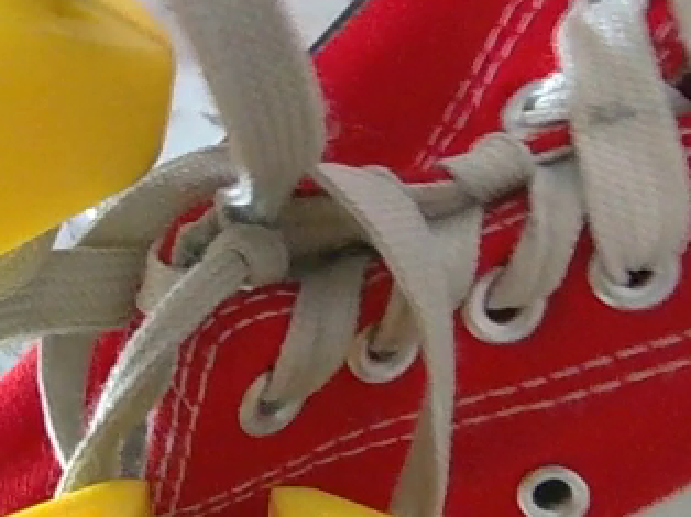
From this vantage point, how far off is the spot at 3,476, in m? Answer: 0.130
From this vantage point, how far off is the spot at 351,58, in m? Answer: 0.129
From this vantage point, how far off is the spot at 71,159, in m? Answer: 0.082
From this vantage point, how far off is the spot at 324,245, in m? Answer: 0.100
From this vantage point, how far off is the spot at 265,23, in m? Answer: 0.083
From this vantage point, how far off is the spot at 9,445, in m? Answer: 0.131
